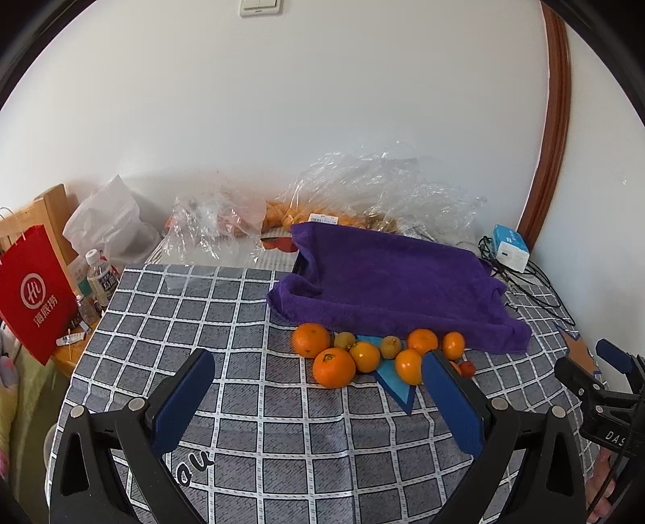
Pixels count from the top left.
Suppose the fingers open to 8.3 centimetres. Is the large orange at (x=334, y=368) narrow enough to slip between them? yes
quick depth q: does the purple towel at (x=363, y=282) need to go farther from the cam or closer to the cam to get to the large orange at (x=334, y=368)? closer
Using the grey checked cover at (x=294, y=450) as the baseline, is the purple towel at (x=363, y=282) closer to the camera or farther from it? farther
